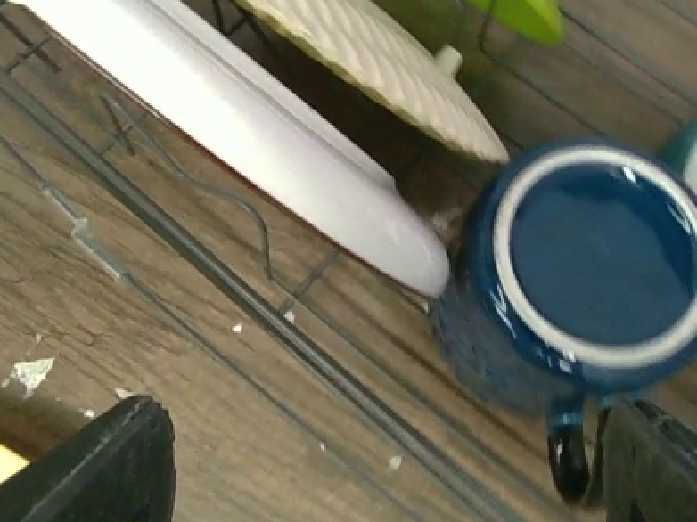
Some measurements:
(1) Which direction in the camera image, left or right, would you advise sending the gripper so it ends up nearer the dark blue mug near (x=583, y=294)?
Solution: right
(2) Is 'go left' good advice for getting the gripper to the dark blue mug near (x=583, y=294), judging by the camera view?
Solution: no
